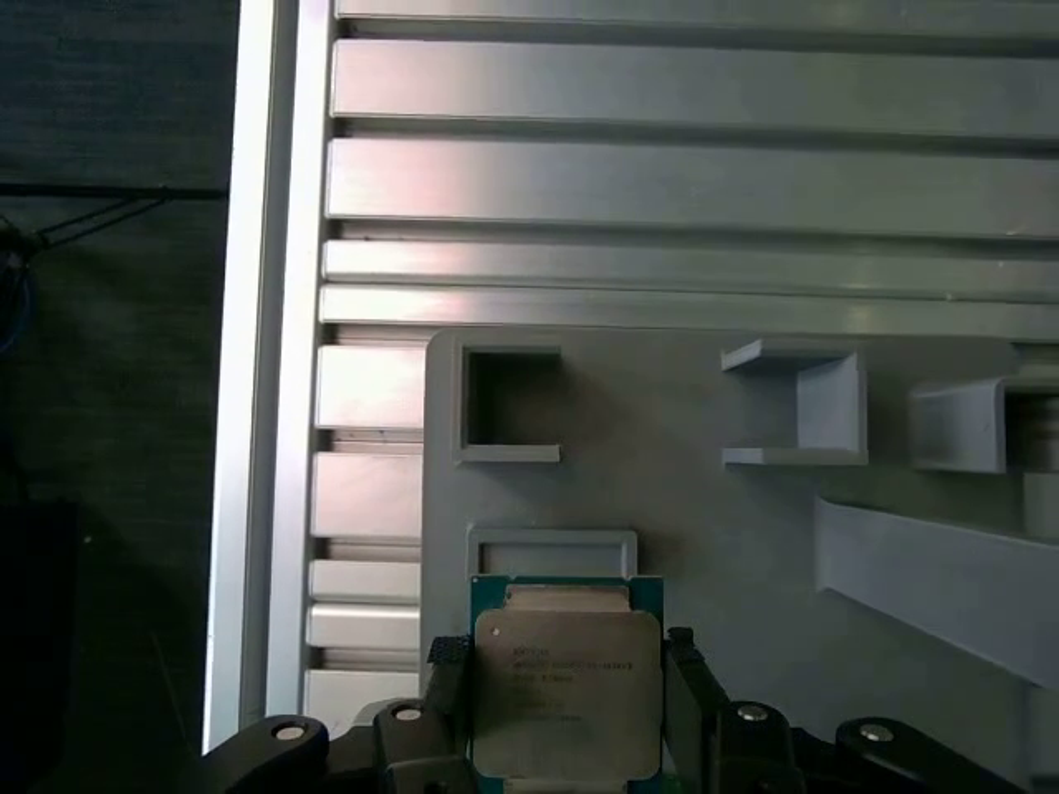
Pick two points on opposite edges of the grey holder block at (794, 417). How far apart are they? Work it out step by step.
Actual size ≈ 3.8 cm
Edge pixels: (794, 339), (794, 465)
Size in pixels = 465 - 339 = 126 px
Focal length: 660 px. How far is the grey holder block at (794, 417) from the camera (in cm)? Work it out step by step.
Depth = focal length * actual size / size in pixels = 660 * 3.8 / 126 = 19.9 cm
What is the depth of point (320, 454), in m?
0.24
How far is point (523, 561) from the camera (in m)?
0.23
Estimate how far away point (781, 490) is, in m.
0.24
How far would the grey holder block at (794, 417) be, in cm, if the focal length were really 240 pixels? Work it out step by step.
Depth = focal length * actual size / size in pixels = 240 * 3.8 / 126 = 7.2 cm
